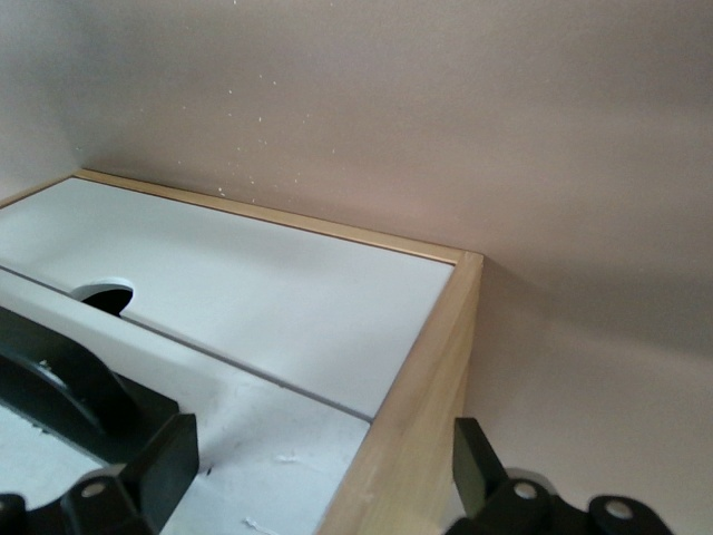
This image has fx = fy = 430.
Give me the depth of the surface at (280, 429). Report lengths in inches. It's roughly 5.9 inches from the lens.
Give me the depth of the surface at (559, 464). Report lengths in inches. It's roughly 11.4 inches from the lens.
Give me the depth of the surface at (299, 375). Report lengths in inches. It's roughly 6.7 inches from the lens.
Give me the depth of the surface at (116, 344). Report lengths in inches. It's roughly 7.3 inches from the lens.
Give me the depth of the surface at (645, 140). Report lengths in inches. It's roughly 6.2 inches from the lens.
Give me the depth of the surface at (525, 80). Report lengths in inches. It's roughly 6.5 inches from the lens.
